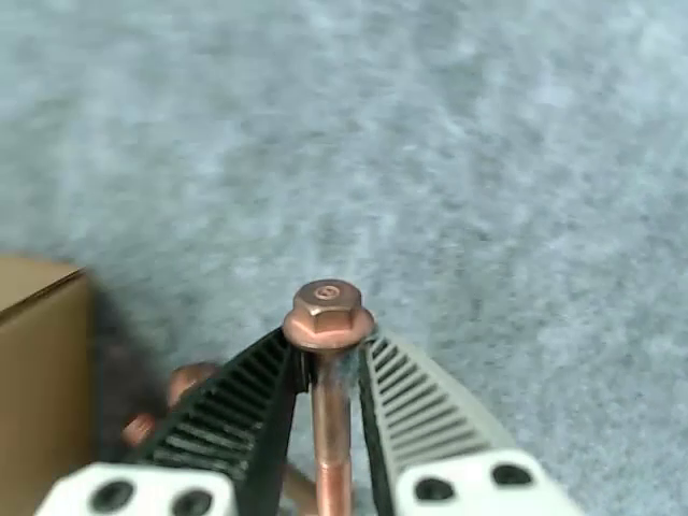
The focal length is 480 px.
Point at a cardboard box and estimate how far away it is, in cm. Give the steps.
Location: (46, 360)
Endpoints: (46, 262), (46, 492)
Size in pixels = 492 - 262 = 230 px
Physical size ≈ 7.2 cm
Distance from the camera = focal length × physical size / size in pixels = 480 × 7.2 / 230 = 15.0 cm
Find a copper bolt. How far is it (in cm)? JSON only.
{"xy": [328, 321], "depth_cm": 10.9}
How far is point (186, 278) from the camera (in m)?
0.153
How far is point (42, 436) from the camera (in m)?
0.144
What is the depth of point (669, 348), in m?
0.145
